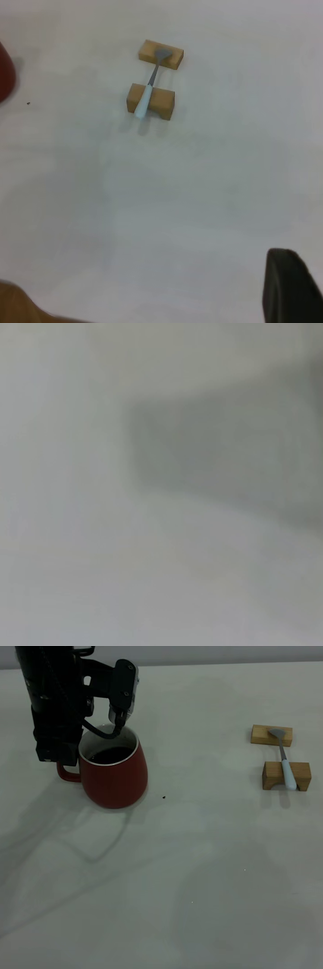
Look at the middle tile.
How far is the point at column 190, row 348 from me, looking through this camera (m)?
Answer: about 0.184 m
How far is the point at column 174, row 506 from me, looking through this camera (m)?
Answer: about 0.203 m
How far is the point at column 49, row 352 from me, looking through this camera (m)?
Answer: about 0.190 m
How far is the point at column 155, row 386 from me, looking through this camera (m)?
Answer: about 0.189 m
How far is the point at column 138, row 352 from me, looking through this camera (m)?
Answer: about 0.186 m
How far is the point at column 90, row 576 from me, looking through this camera (m)?
Answer: about 0.216 m
please estimate depth for the point at column 150, row 439
I need it in m.
Answer: about 0.195 m
Between the point at column 138, row 352 and the point at column 49, row 352, what's the distance (m)?
Answer: about 0.019 m
